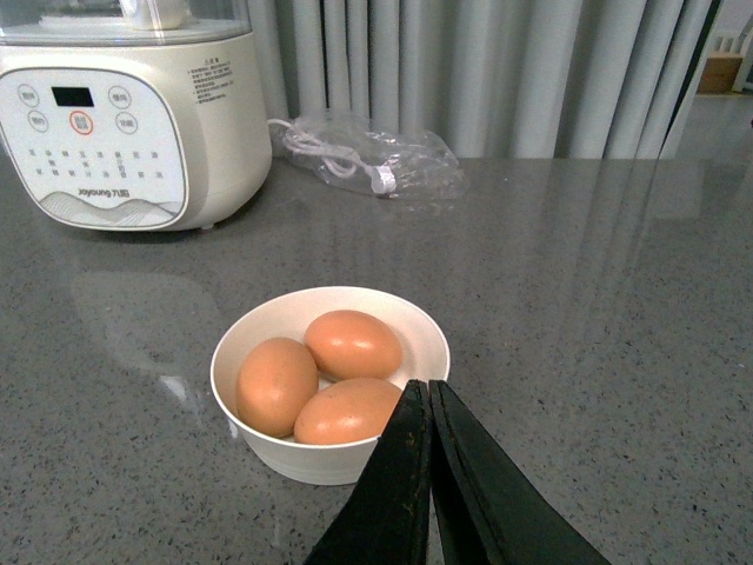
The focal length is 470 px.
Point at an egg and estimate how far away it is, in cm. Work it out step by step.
Location: (351, 344)
Edge pixels: (306, 345), (399, 343)
Size in pixels = √((399 - 306)² + (345 - 343)²) = 93 px
Actual size ≈ 5.1 cm
Depth = focal length · actual size / size in pixels = 470 · 5.1 / 93 = 25.8 cm
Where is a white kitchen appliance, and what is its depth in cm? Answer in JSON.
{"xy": [134, 117], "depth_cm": 35.7}
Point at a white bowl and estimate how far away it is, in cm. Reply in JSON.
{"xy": [284, 317], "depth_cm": 26.8}
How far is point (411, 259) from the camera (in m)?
0.411
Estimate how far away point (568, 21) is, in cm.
57.0
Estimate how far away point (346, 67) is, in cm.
61.1
